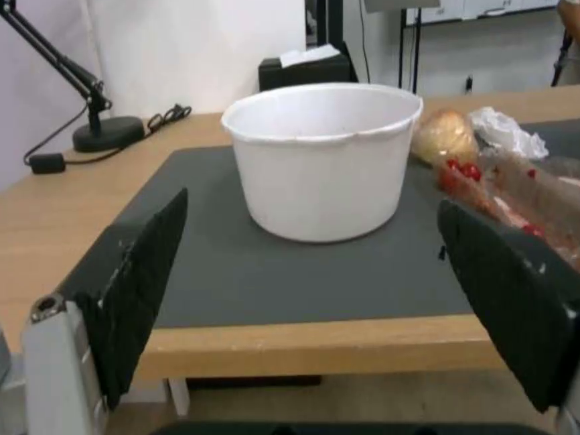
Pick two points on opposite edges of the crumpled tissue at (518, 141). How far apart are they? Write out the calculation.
Real span ≈ 13.4 cm
Edges: (470, 117), (547, 155)
Span in pixels = √((547 − 470)² + (155 − 117)²) = 86 px
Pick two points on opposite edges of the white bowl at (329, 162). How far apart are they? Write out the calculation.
Real span ≈ 18.3 cm
Edges: (237, 166), (406, 159)
Span in pixels = √((406 − 237)² + (166 − 159)²) = 169 px
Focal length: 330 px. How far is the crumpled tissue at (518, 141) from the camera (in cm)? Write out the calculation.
Distance = focal length × real span / span in pixels = 330 × 13.4 / 86 = 51.4 cm
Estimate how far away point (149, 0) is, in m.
0.822
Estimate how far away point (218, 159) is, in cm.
60.0
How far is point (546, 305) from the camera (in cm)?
7.6
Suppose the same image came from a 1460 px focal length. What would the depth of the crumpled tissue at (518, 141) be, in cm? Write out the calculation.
Distance = focal length × real span / span in pixels = 1460 × 13.4 / 86 = 227.5 cm
